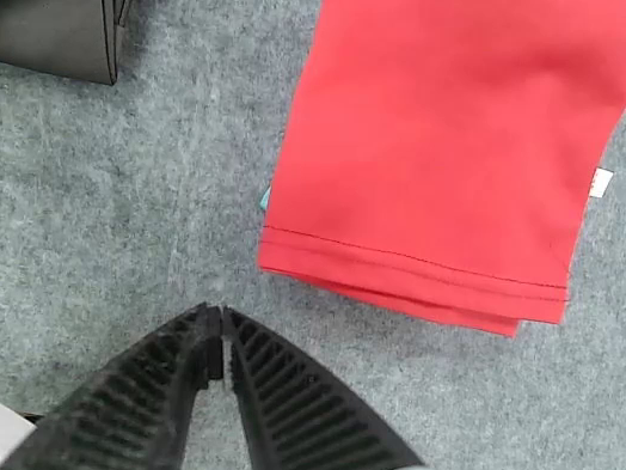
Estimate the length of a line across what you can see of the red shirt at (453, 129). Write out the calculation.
Physical size ≈ 14.4 cm
Opposite edges: (297, 85), (595, 170)
Size in pixels = √((595 − 297)² + (170 − 85)²) = 310 px
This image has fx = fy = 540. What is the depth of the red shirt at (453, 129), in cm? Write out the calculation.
Distance = focal length × physical size / size in pixels = 540 × 14.4 / 310 = 25.1 cm
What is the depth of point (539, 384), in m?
0.373
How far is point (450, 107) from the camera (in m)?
0.248
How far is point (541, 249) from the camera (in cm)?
26.0
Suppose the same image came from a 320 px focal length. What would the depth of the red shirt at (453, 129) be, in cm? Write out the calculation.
Distance = focal length × physical size / size in pixels = 320 × 14.4 / 310 = 14.9 cm
